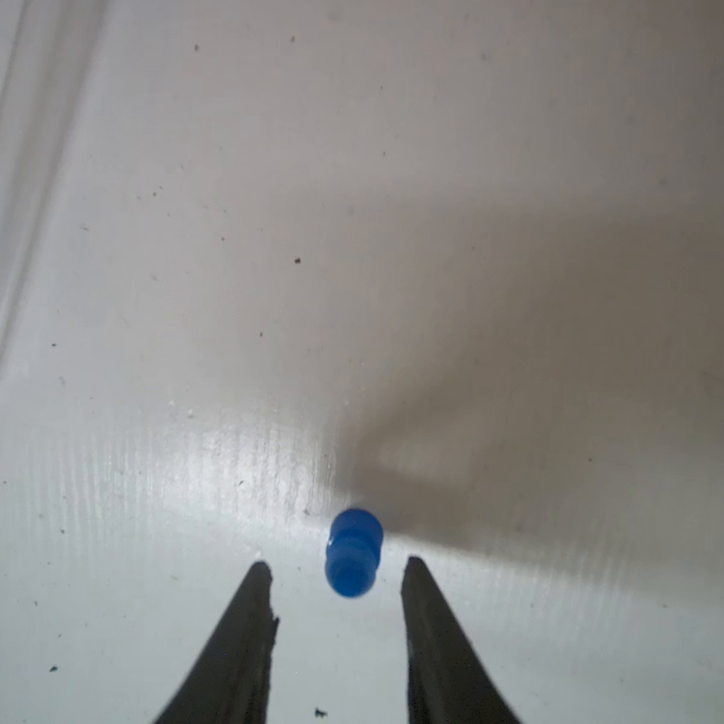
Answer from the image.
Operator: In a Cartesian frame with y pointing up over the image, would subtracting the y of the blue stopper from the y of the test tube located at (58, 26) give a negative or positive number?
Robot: Positive.
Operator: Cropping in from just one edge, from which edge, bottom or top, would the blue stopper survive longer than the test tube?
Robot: Top.
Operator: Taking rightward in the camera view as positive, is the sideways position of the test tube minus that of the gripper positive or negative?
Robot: Negative.
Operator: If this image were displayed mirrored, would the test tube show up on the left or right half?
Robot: Right.
